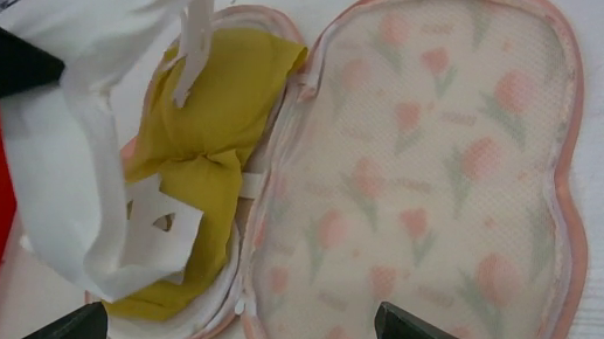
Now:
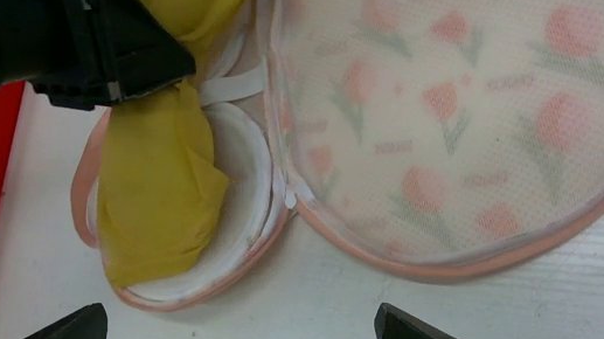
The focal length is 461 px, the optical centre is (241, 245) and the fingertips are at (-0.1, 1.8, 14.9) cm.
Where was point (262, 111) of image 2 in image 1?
[245, 220]
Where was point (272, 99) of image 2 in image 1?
[257, 213]
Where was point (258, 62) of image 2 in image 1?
[261, 171]
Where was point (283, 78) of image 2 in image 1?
[272, 197]
